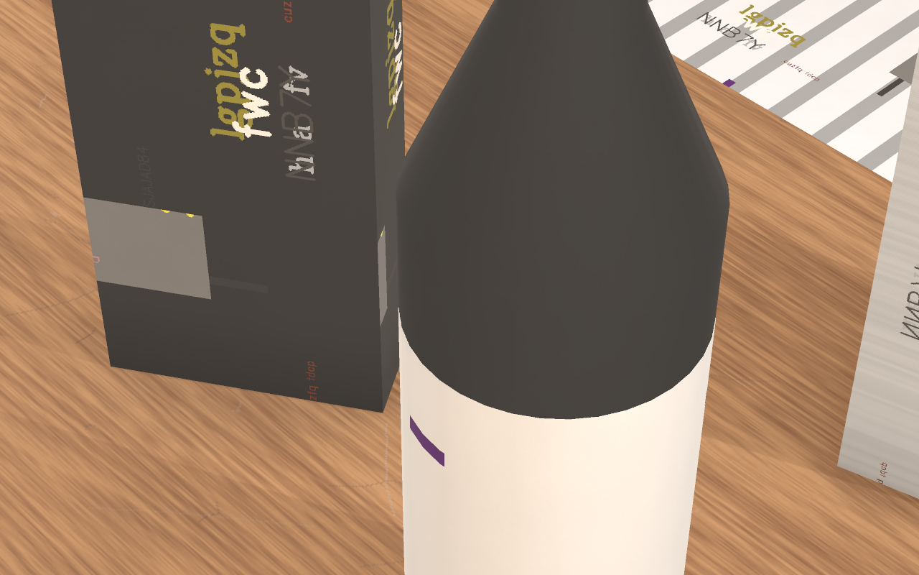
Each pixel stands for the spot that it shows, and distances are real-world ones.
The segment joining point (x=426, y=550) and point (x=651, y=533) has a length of 59 mm.
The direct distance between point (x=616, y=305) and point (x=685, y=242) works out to 21 mm.
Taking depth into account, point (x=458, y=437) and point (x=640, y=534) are 56 mm apart.
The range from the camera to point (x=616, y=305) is 438 mm.
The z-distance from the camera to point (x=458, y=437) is 476 mm.
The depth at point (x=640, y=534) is 498 mm.
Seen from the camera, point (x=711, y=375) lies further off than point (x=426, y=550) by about 162 mm.
